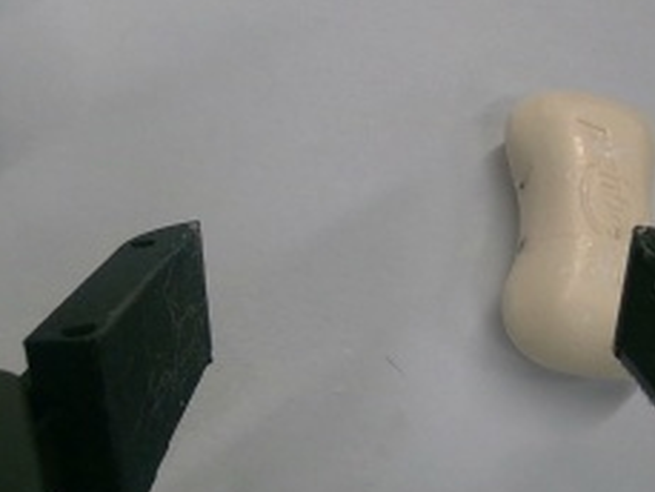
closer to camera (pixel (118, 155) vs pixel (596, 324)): Pixel (596, 324)
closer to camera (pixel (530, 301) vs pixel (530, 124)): Pixel (530, 301)
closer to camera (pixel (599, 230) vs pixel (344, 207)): Pixel (599, 230)
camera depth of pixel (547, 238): 17.3 centimetres
